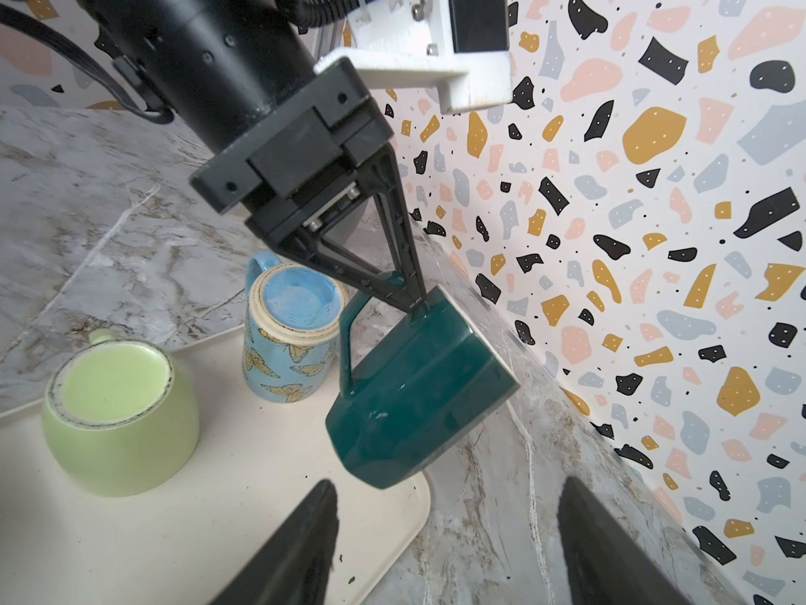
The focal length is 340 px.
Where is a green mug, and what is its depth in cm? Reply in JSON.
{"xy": [432, 381], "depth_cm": 18.9}
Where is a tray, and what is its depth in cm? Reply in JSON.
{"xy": [64, 547], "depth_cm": 23.3}
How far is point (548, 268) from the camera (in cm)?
55.0
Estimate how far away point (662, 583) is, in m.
0.061
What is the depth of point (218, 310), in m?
0.381
